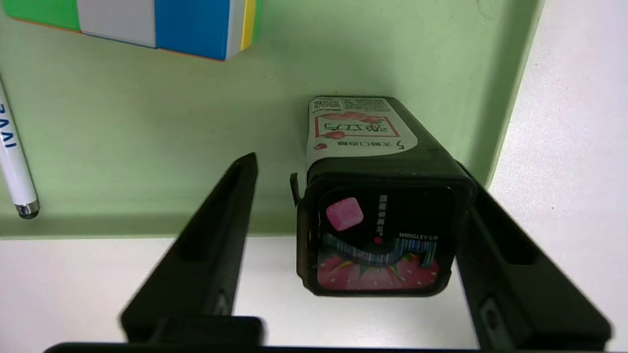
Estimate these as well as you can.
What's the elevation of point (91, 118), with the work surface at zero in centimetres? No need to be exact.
0

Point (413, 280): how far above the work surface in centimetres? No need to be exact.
8

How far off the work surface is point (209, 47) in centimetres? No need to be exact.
6

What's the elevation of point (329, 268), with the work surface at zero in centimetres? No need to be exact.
8

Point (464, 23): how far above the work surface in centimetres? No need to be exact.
0

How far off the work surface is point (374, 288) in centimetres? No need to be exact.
8

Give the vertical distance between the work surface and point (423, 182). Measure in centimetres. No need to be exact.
8

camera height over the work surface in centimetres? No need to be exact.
15

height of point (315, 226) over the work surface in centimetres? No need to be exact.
8

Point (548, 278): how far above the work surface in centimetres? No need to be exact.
9

